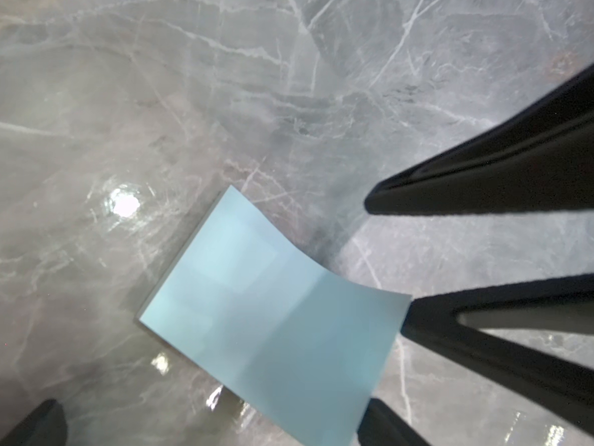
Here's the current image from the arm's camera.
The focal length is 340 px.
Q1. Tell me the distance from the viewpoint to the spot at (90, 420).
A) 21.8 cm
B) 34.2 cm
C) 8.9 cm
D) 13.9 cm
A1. C) 8.9 cm

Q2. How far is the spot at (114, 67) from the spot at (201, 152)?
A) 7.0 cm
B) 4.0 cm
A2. B) 4.0 cm

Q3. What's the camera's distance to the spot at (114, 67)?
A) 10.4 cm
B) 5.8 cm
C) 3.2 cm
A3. A) 10.4 cm

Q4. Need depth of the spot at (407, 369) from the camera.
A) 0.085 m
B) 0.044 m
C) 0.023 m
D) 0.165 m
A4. D) 0.165 m

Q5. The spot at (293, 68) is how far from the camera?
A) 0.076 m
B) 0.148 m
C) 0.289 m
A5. B) 0.148 m

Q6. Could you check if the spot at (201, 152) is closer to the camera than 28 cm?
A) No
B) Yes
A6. B) Yes

